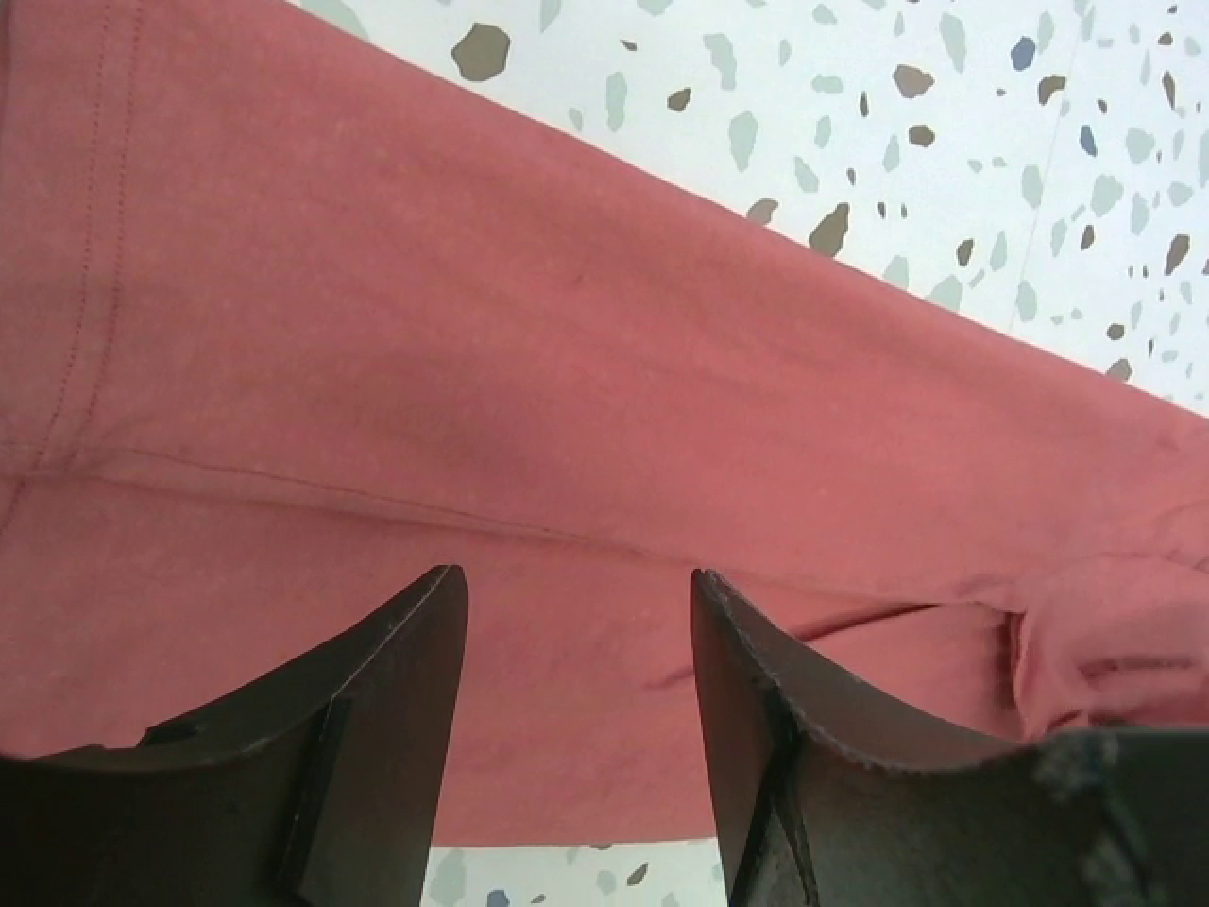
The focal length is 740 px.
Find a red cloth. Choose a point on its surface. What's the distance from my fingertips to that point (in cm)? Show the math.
Where the fingertips would meet: pixel (576, 581), depth ≈ 14.8 cm
Red cloth: pixel (346, 329), depth ≈ 20.9 cm
Forward = object depth - fingertip depth = 20.9 - 14.8 = 6.1 cm
Right of the fingertips ≈ -6.9 cm
Down from the fingertips ≈ -6.1 cm
Distance = sqrt(forward^2 + right^2 + down^2) = sqrt(6.1^2 + (-6.9)^2 + (-6.1)^2) = 11.0 cm
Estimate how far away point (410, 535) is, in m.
0.226
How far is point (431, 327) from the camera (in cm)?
21.9
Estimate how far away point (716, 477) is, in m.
0.268
